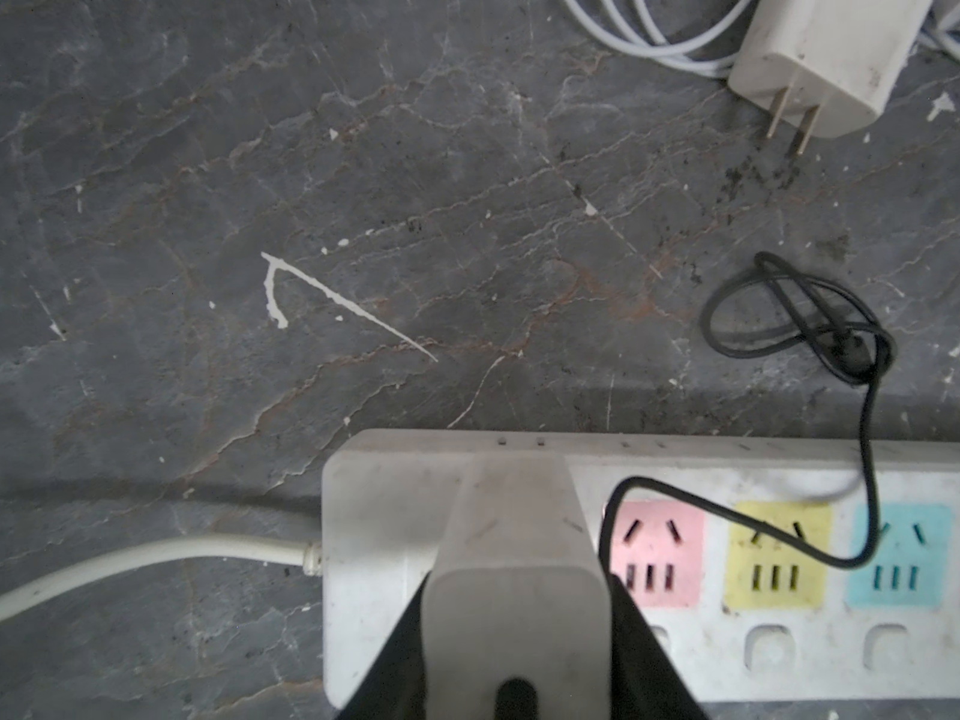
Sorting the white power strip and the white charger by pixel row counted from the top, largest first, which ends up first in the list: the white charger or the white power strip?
the white power strip
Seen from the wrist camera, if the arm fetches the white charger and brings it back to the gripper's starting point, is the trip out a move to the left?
no
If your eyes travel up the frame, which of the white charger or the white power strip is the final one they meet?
the white charger
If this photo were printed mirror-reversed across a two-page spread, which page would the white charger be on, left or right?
left
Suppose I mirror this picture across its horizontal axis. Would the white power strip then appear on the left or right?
right
